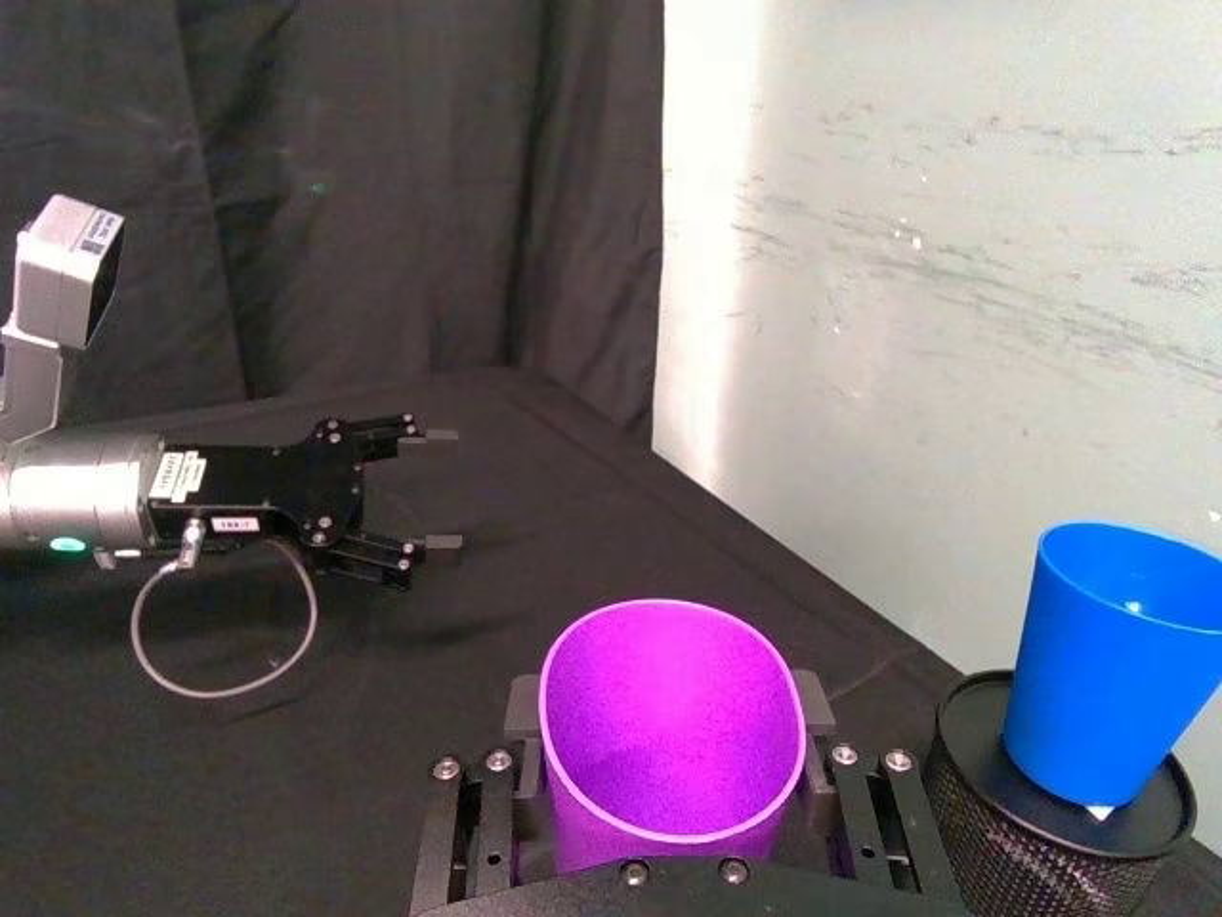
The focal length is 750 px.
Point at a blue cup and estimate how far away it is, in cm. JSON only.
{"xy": [1117, 667], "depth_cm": 22.4}
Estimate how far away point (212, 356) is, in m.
0.745
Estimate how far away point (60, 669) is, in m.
0.422
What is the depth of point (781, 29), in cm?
84.4
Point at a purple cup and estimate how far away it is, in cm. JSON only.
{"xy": [673, 725], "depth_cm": 17.0}
